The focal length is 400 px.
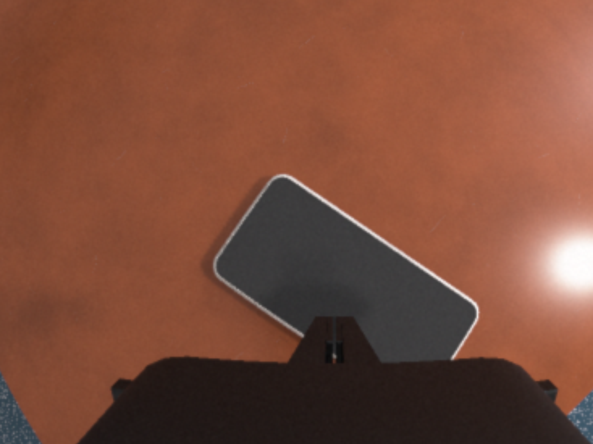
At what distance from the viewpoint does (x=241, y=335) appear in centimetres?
23.8

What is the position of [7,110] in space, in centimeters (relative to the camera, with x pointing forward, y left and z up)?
(26.2, 23.8, 8.7)

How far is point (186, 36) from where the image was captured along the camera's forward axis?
10.33 inches

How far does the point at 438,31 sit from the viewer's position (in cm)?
25.8

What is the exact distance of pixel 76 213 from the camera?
0.250 meters

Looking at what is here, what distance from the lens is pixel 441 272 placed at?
23.9 centimetres

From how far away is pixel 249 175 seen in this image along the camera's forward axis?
0.249 meters

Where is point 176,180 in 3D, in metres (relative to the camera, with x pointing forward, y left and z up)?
(0.250, 0.077, 0.026)

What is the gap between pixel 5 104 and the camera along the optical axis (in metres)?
0.263

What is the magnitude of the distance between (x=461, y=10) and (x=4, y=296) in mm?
407

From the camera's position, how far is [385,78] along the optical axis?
25.4cm
